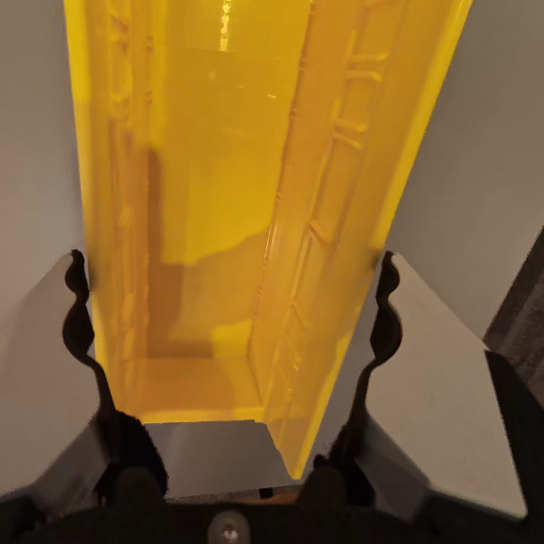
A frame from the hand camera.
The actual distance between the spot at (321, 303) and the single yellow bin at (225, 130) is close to 10 cm.
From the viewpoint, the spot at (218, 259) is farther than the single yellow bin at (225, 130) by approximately 3 cm.
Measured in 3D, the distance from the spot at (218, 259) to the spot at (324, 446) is 25 cm.
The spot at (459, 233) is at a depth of 28 cm.
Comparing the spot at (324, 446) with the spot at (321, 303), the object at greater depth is the spot at (324, 446).
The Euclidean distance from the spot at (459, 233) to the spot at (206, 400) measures 21 cm.
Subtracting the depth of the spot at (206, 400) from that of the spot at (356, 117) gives -9 cm.
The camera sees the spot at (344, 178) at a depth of 15 cm.
